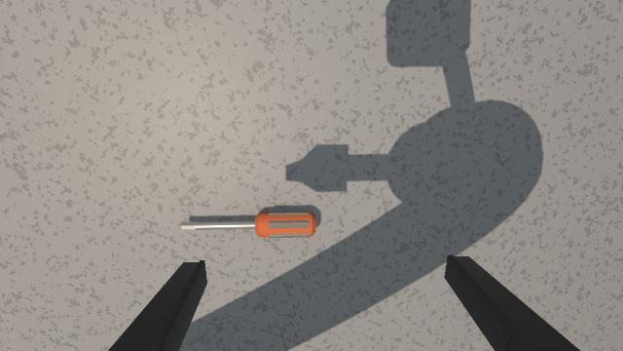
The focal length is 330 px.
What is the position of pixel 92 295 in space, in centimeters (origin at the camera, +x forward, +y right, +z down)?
(26.5, -17.4, 9.6)

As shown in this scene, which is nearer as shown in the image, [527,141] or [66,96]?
[66,96]

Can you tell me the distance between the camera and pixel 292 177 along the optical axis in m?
0.246

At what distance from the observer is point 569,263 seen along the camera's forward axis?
0.919 feet

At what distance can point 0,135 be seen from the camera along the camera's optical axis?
227mm

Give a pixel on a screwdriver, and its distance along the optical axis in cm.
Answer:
(266,224), 23.5 cm

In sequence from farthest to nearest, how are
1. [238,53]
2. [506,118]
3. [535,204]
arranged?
[535,204], [506,118], [238,53]

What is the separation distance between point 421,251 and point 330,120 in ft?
0.425

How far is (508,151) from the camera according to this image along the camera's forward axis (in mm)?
250

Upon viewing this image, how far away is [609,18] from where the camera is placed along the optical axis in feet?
0.744

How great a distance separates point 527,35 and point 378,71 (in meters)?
0.104

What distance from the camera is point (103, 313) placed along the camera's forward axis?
0.270 m

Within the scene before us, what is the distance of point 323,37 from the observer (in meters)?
0.221

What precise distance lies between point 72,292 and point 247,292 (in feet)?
0.450

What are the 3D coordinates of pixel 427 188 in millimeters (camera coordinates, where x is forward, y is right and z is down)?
(254, 89, 10)

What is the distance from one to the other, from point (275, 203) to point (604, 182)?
0.258m

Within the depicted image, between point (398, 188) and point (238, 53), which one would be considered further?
point (398, 188)

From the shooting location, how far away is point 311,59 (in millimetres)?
224
